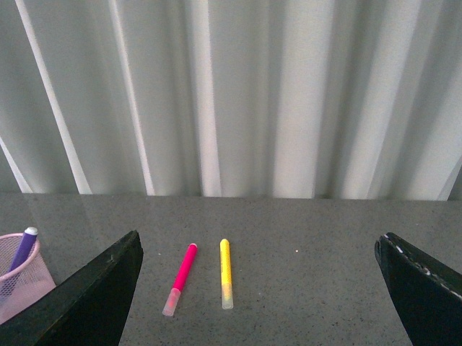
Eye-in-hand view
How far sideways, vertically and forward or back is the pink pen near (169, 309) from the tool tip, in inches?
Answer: 3.7 left, then 11.3 down, then 6.8 forward
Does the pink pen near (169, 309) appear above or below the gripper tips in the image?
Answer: below
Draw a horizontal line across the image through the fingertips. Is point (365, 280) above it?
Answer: no
